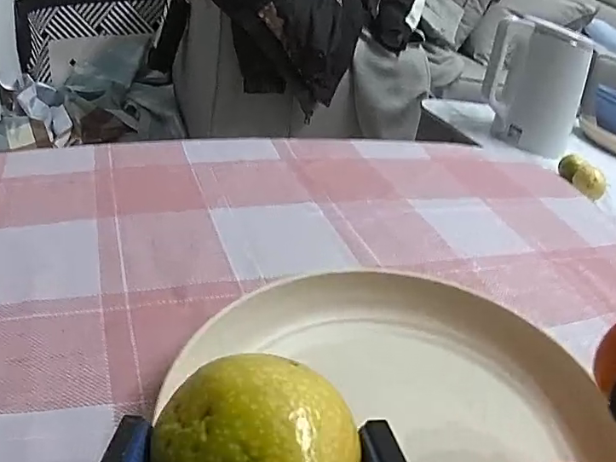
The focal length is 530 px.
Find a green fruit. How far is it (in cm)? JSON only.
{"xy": [256, 442], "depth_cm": 9.9}
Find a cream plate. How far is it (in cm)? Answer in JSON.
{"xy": [483, 400], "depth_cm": 25.2}
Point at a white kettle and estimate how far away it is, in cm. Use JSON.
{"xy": [540, 61], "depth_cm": 78.8}
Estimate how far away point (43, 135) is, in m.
1.354
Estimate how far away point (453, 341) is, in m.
0.281
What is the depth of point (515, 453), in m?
0.226
